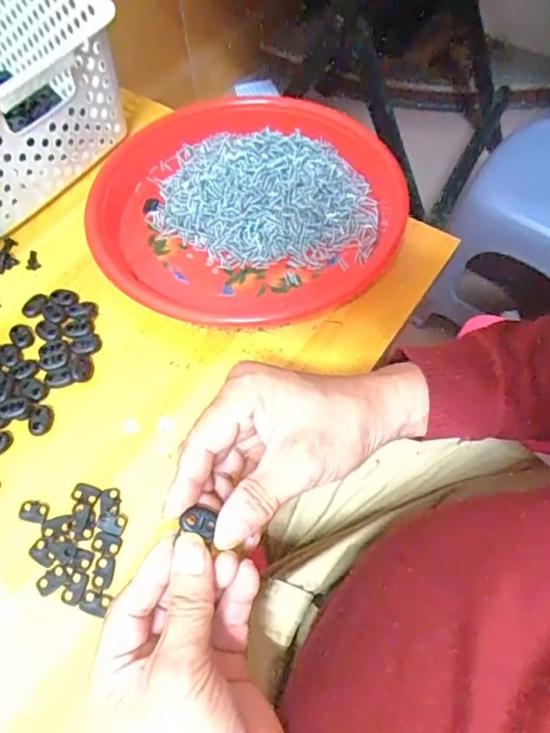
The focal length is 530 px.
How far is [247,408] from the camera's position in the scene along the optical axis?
0.893ft

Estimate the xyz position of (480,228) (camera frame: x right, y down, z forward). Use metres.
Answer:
(0.301, -0.202, 0.779)

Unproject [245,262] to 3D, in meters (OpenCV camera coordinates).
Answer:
(-0.023, -0.083, 0.423)

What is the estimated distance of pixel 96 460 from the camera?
1.151 ft

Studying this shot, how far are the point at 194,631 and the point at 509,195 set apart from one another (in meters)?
0.774

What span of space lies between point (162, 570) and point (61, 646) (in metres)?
0.102

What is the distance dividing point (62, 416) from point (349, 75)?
3.258 ft

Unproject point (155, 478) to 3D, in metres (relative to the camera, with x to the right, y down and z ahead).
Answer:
(-0.078, 0.072, 0.343)

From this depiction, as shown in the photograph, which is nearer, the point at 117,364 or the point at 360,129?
the point at 117,364

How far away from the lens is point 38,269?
0.432m

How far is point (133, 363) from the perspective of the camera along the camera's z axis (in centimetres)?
39.1

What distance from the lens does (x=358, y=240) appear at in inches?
17.02

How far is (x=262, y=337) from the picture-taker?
0.394m

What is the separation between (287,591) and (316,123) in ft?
1.299

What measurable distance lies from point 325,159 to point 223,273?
0.449ft

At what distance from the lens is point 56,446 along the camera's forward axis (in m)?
0.356

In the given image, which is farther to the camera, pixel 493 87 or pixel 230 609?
pixel 493 87

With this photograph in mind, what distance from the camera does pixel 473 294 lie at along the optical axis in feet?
2.911

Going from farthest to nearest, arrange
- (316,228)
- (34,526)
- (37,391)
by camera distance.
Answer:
(316,228)
(37,391)
(34,526)

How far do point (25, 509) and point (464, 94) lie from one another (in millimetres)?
1208

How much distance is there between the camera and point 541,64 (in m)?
1.047

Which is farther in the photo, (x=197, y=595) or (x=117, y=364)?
(x=117, y=364)

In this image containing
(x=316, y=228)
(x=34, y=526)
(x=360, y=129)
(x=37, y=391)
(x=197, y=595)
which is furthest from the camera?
(x=360, y=129)
